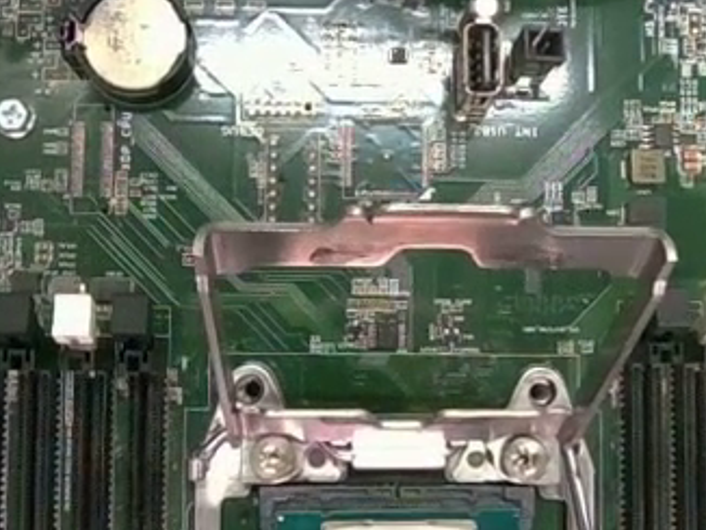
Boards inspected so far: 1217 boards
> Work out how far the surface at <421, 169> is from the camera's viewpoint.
approximately 17.0 cm
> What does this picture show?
It shows a close view of a green computer motherboard with the metal frame of its CPU socket lifted open.
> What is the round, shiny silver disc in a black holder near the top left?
It is a coin cell battery sitting in its holder.
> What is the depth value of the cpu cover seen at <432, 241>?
approximately 16.8 cm
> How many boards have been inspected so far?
1217 boards
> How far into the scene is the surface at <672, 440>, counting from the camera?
approximately 16.3 cm
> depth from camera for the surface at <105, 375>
approximately 15.8 cm
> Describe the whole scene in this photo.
A green circuit board fills the view, with a CPU socket at the bottom and its metal load frame raised open. Memory slots stand on both sides, mostly dark with a white latch on the left. A coin battery and a USB port sit near the top.
